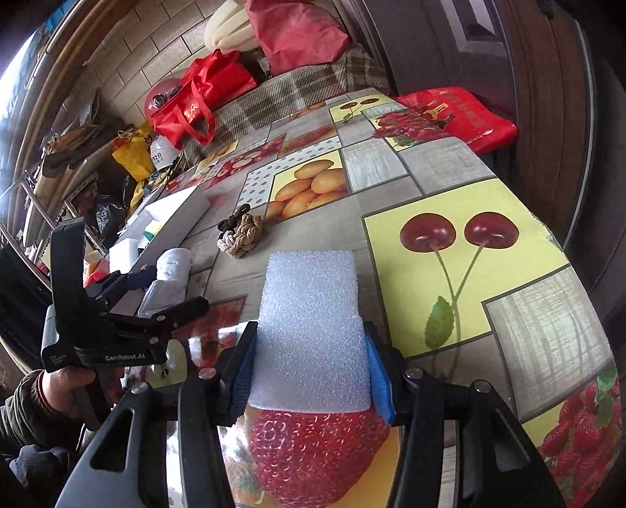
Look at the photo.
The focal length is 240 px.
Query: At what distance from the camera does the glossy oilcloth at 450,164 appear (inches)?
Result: 7.2 in.
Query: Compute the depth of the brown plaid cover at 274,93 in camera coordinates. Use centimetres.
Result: 59.9 cm.
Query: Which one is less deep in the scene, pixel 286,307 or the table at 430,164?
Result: Pixel 286,307.
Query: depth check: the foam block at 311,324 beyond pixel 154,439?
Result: Yep.
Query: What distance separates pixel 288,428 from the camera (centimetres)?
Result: 10.8 cm.
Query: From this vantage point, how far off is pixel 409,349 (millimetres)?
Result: 109 mm.
